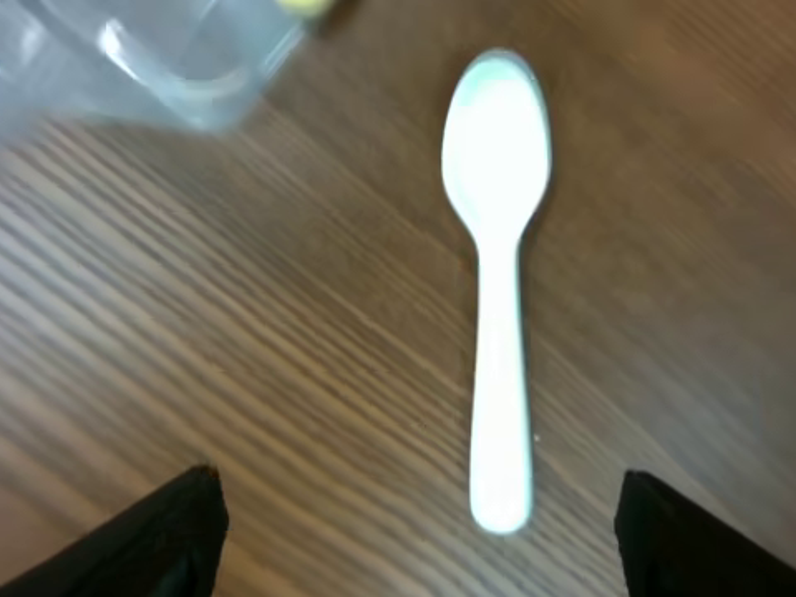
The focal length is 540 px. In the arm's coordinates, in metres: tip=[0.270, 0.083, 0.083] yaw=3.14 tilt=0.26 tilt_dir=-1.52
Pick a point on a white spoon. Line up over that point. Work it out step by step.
White spoon: pixel (496, 135)
Where the gripper would land: (425, 352)
Error right in the image: about 0.022 m
Error up in the image: about 0.072 m
Image right, in the arm's axes = (cos(yaw), sin(yaw)) = (cos(3.14), sin(3.14)) = (-1.000, 0.002)
Image up, in the arm's axes = (-sin(yaw), cos(yaw)) = (-0.002, -1.000)
Move = error right * image right + error up * image up = 0.022 * (-1.000, 0.002) + 0.072 * (-0.002, -1.000) = (-0.022, -0.072) m
Target = tip + move = (0.270, 0.083) + (-0.022, -0.072) = (0.248, 0.011) m
Length of the move = sqrt((-0.022)^2 + (-0.072)^2) = 0.075 m
Lined up before moving (within 0.02 m)? 0.075 >= 0.02, so no
